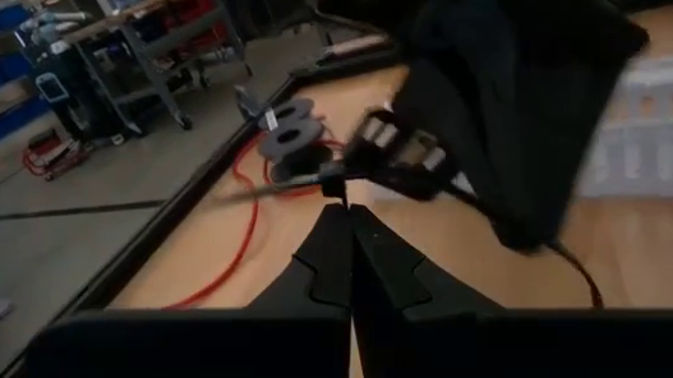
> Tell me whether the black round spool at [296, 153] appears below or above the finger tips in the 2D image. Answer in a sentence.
In the 2D image, the black round spool at [296, 153] is above the finger tips.
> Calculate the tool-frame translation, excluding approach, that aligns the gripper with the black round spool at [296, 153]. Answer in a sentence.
In the gripper's frame, pointing the fingers straight at the black round spool at [296, 153] calls for a shift of 0.028 m left and 0.076 m down.
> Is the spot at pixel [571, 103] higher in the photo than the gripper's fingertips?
Yes.
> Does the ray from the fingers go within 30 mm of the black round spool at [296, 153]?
no
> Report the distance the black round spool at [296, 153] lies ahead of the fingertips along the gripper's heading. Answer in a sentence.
In the pointing direction, the distance still to close between the jaws and the black round spool at [296, 153] is 0.259 m.
